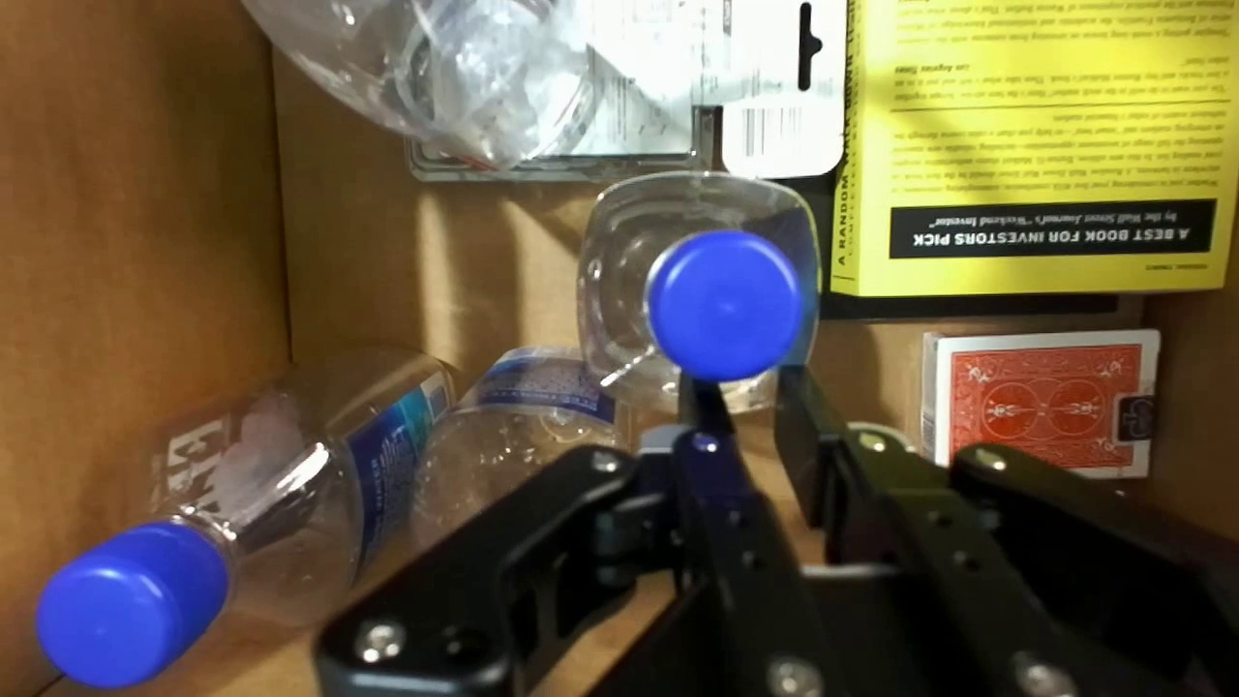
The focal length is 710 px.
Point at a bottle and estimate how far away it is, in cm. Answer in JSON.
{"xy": [282, 470], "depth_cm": 20.2}
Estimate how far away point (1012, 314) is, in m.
0.300
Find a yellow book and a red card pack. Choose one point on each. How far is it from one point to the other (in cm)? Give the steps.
Yellow book: pixel (1039, 170), depth ~ 26.2 cm
Red card pack: pixel (1042, 393), depth ~ 29.8 cm
Offset in the image plane ~ 8.7 cm
Depth offset = 29.8 - 26.2 = 3.6 cm
Total distance = sqrt(offset in the image plane**2 + depth offset**2) = sqrt(8.7**2 + 3.6**2) = 9.4 cm
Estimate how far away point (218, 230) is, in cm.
26.7
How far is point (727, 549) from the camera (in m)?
0.092
